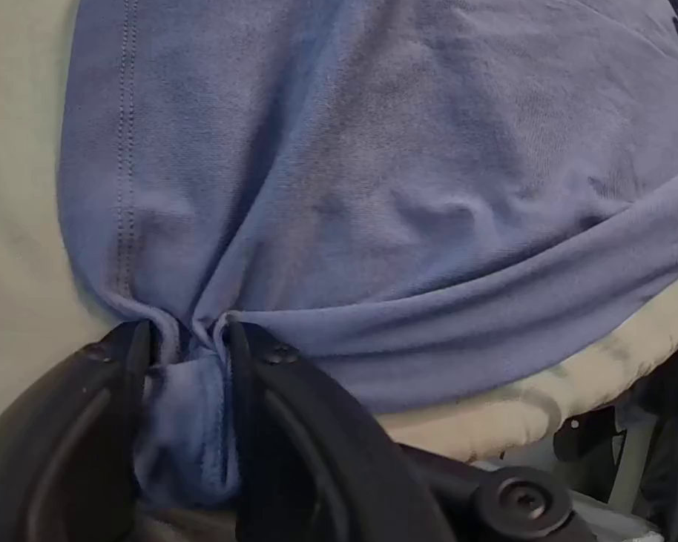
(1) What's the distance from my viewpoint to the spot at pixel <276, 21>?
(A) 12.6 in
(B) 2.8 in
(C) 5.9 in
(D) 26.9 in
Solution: C
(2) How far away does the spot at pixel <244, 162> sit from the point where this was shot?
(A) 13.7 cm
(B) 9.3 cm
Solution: A
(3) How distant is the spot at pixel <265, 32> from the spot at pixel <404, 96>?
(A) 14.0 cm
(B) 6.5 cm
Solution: B
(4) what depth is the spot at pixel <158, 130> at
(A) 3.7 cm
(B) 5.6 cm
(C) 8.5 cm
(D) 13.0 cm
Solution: D
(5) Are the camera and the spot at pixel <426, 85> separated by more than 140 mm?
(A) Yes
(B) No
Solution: A
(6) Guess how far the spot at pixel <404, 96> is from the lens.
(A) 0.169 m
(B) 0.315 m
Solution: A
